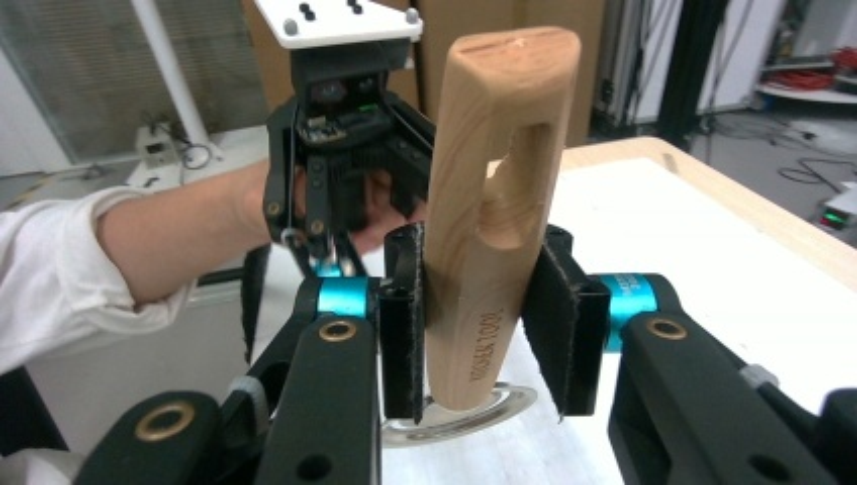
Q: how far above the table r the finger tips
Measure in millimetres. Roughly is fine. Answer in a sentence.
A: I'd estimate 202 mm.
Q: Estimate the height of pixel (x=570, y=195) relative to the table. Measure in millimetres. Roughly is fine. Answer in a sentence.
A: It's 0 mm up.
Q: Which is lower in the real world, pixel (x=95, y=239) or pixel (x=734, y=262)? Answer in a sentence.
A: It's pixel (x=734, y=262).
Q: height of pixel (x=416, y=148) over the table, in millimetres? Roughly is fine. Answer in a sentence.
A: Its height is 182 mm.
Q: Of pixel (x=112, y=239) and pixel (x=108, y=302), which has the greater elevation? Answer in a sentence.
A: Pixel (x=112, y=239) is higher.
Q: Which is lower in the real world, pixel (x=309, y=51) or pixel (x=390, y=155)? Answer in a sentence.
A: It's pixel (x=390, y=155).
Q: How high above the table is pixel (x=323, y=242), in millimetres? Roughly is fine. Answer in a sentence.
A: Its height is 168 mm.
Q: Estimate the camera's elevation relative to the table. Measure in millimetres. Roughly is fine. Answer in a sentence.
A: It's 270 mm up.
